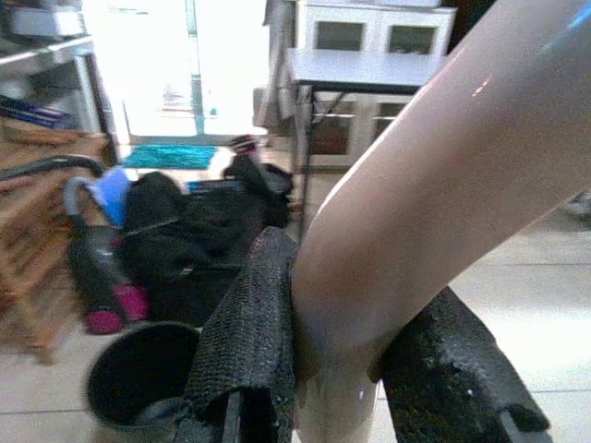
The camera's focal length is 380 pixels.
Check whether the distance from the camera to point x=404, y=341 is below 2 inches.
nope
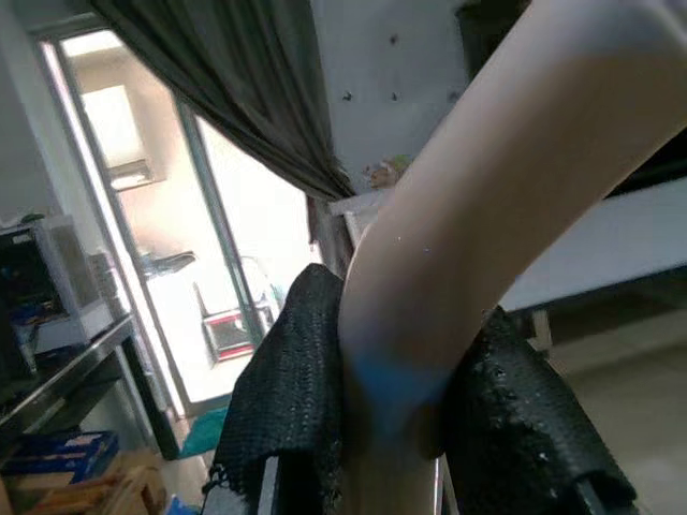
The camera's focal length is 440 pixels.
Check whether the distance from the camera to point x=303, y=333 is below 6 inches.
yep
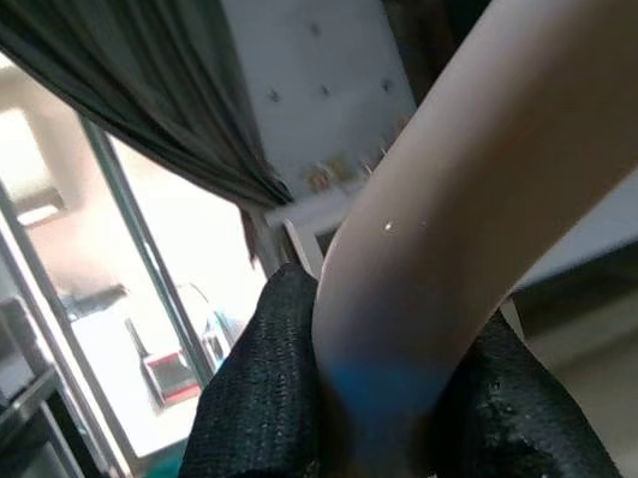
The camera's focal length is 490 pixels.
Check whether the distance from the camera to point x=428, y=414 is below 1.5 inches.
nope
